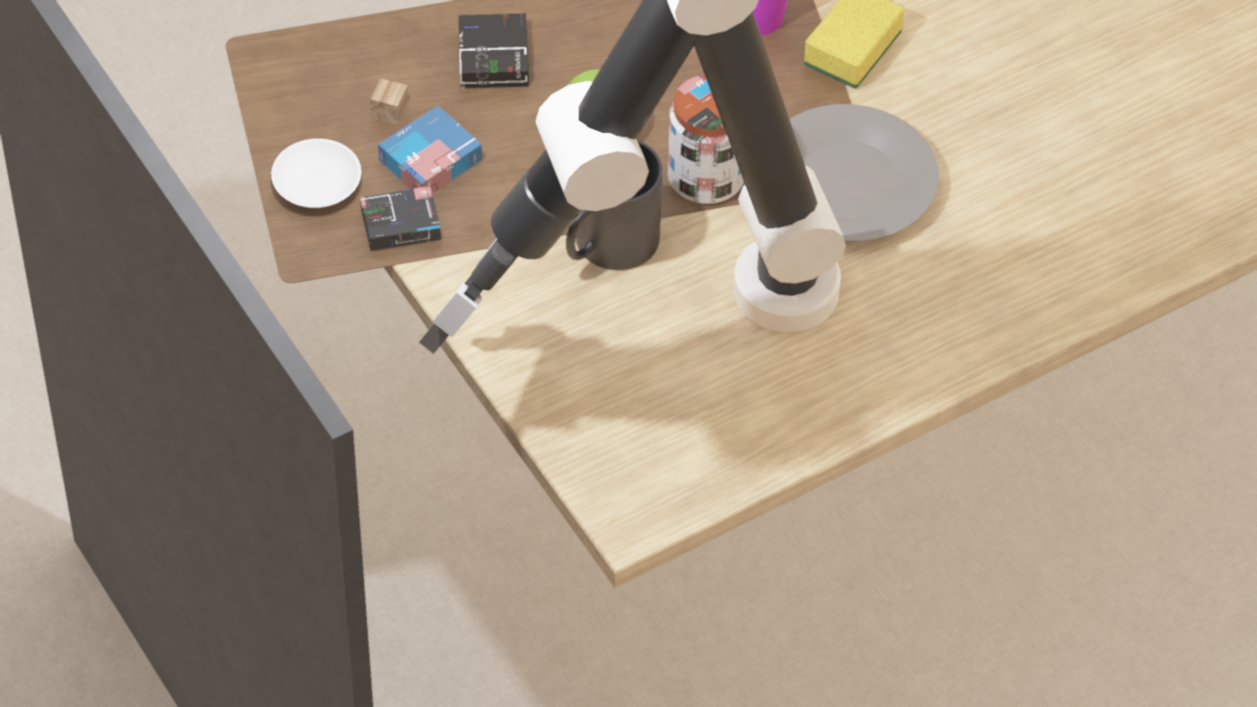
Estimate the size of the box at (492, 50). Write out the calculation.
True size ≈ 7.2 cm
Endpoints: (460, 51), (527, 49)
Size in the image = √((527 - 460)² + (51 - 49)²) = 67 px
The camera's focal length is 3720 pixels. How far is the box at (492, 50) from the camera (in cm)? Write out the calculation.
Distance = focal length · true size / size in the image = 3720 · 7.2 / 67 = 399.8 cm
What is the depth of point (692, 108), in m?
3.82
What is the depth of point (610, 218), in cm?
377.6
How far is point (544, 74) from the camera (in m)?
4.00
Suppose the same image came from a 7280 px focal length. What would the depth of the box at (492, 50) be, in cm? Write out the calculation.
Distance = focal length · true size / size in the image = 7280 · 7.2 / 67 = 782.3 cm
